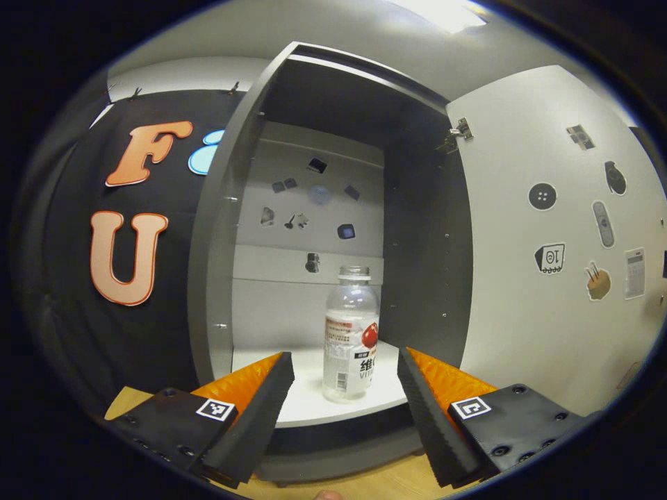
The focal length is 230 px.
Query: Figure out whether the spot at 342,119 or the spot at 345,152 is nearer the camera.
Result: the spot at 342,119
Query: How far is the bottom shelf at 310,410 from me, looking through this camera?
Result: about 21.5 cm
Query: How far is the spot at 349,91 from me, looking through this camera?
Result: about 33.7 cm
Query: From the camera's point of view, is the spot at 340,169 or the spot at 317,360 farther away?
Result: the spot at 340,169
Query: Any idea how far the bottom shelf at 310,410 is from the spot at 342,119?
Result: about 64.4 cm
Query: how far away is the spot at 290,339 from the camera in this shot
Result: about 46.3 cm
